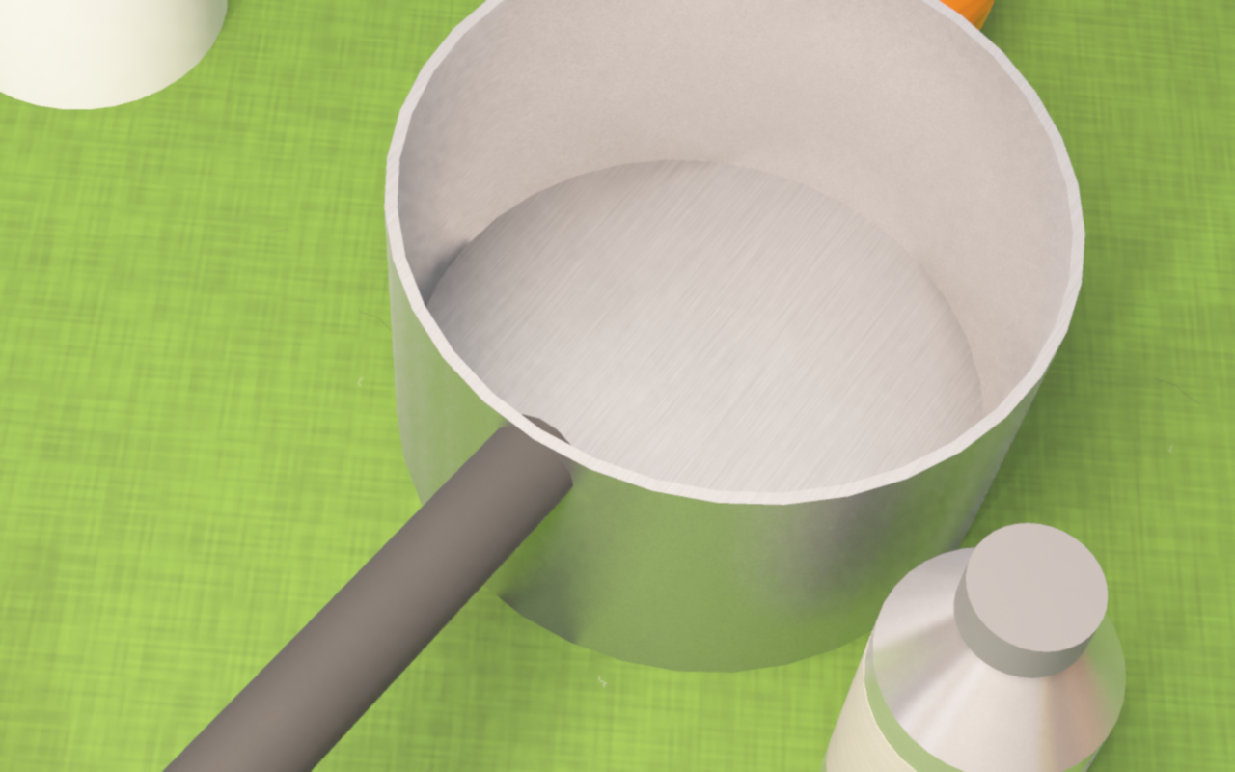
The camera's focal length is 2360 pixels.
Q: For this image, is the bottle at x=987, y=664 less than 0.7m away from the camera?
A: yes
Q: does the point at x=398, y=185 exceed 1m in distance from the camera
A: no
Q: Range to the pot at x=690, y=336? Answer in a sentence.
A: The pot at x=690, y=336 appears at a camera distance of 0.657m.
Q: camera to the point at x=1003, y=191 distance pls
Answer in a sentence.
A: The range from the camera to the point at x=1003, y=191 is 0.619m.
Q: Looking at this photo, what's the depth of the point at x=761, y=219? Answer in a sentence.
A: The point at x=761, y=219 is at a depth of 0.680m.
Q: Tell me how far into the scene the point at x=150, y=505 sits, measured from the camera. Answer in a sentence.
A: The estimated depth of the point at x=150, y=505 from the camera is 0.621m.
